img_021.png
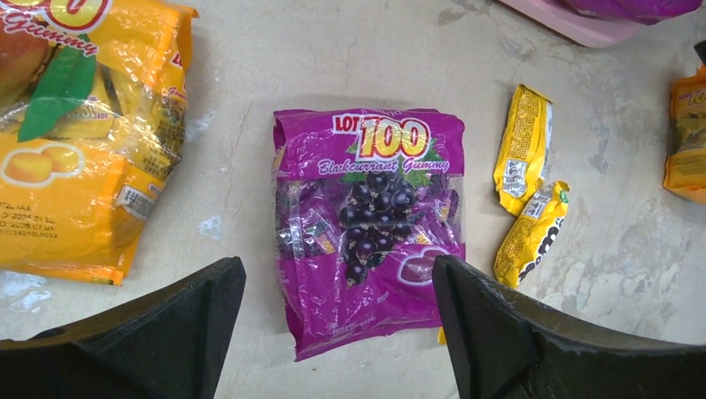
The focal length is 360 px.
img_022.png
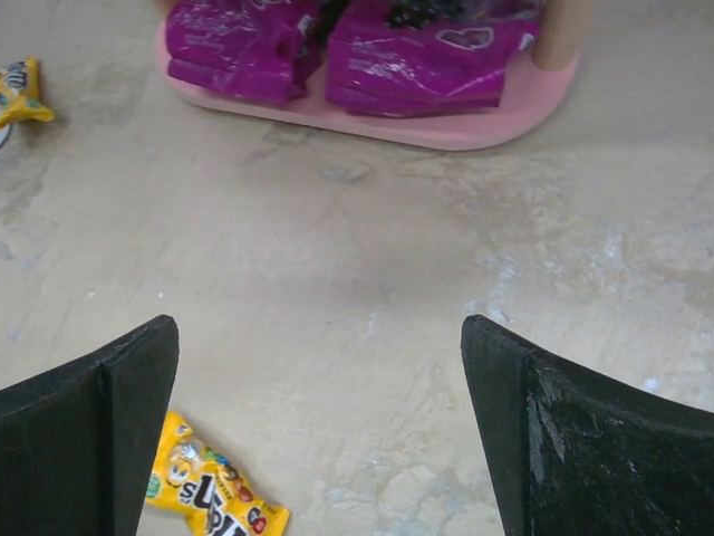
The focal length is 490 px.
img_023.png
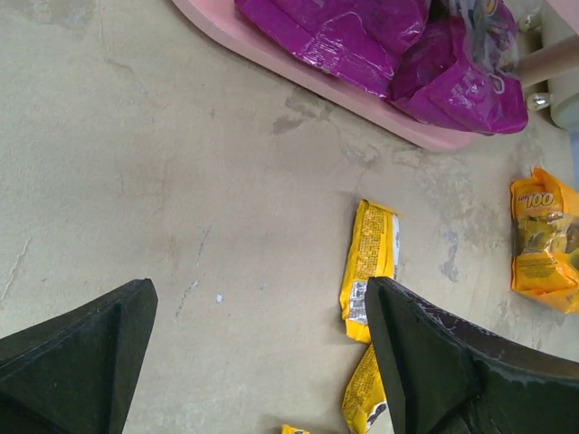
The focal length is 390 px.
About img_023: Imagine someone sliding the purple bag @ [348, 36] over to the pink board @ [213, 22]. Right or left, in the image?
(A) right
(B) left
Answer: (B)
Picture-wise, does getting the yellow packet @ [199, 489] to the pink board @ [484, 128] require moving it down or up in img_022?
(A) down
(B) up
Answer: (B)
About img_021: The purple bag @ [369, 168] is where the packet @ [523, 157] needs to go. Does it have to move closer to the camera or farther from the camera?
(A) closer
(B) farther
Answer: (A)
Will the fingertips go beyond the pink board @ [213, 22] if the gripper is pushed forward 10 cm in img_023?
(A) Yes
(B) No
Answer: (B)
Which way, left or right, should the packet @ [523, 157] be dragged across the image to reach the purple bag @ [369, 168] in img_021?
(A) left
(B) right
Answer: (A)
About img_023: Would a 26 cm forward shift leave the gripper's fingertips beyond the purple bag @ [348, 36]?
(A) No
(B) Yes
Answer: (B)
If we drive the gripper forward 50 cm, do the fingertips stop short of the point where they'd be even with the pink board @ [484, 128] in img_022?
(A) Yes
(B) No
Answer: (B)
